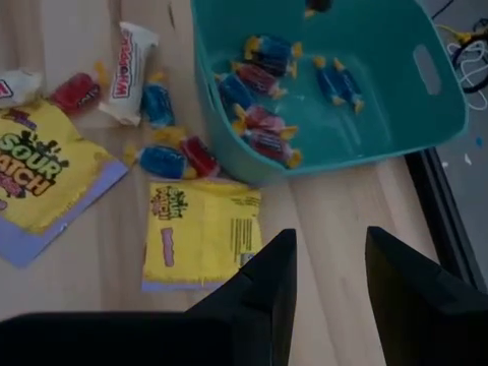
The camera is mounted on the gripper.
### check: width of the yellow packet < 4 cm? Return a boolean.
False

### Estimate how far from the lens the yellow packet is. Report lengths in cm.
Approximately 22.3 cm

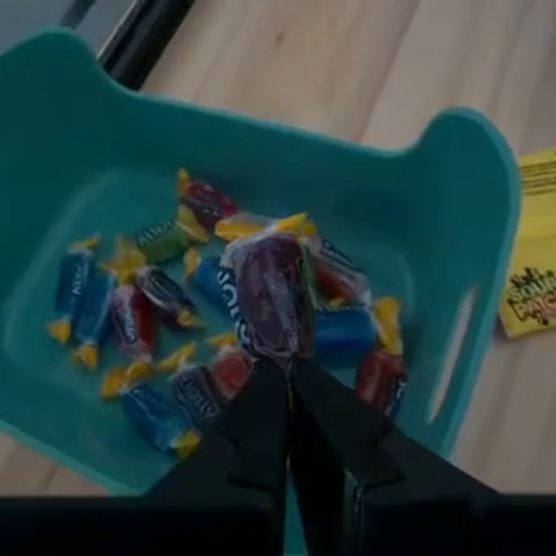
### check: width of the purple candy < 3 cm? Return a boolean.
True

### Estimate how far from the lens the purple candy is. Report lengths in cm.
Approximately 10.5 cm

